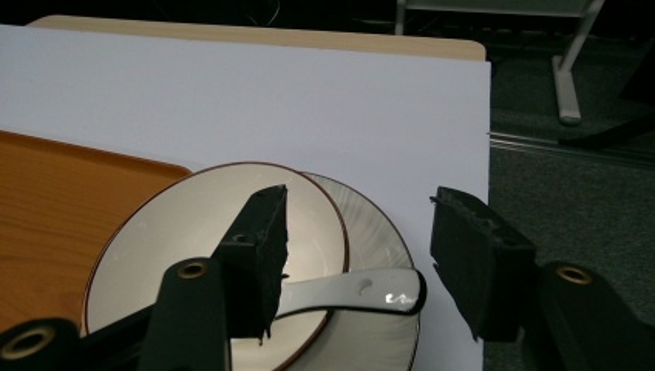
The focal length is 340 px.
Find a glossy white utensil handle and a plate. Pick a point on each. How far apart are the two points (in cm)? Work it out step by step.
Glossy white utensil handle: pixel (388, 289), depth: about 12.1 cm
Plate: pixel (173, 231), depth: about 17.6 cm
Gap in the image plane: about 10.4 cm
Depth gap = 17.6 - 12.1 = 5.5 cm
Straight-line distance = sqrt(gap in the image plane^2 + depth gap^2) = sqrt(10.4^2 + 5.5^2) = 11.8 cm
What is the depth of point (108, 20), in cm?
59.4
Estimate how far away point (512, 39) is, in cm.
185.0
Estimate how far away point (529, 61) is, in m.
1.690
